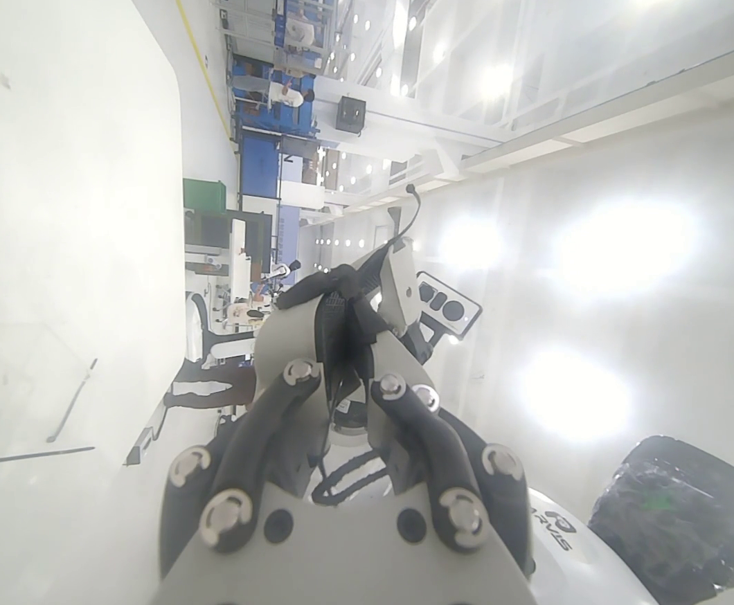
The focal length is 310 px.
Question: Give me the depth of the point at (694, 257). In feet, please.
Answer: 9.8 feet

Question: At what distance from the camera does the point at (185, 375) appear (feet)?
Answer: 7.5 feet

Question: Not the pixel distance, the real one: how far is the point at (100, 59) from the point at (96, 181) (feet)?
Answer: 0.4 feet

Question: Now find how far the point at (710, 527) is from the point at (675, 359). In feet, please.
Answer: 12.0 feet

